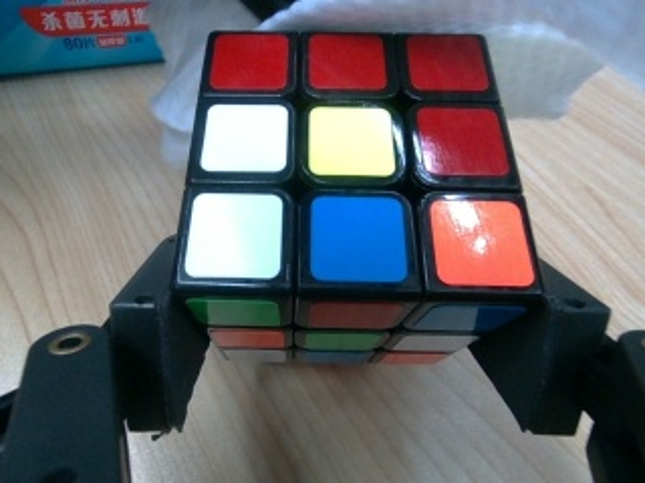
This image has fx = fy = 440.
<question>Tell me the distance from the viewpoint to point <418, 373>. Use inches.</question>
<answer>I'd estimate 5 inches.</answer>
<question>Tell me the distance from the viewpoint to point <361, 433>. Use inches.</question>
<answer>I'd estimate 5 inches.</answer>
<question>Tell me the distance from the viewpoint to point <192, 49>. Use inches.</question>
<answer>I'd estimate 4 inches.</answer>
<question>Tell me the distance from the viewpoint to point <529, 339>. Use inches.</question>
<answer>I'd estimate 3 inches.</answer>
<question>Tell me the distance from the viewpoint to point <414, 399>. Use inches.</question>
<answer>I'd estimate 5 inches.</answer>
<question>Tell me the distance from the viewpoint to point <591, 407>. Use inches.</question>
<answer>I'd estimate 3 inches.</answer>
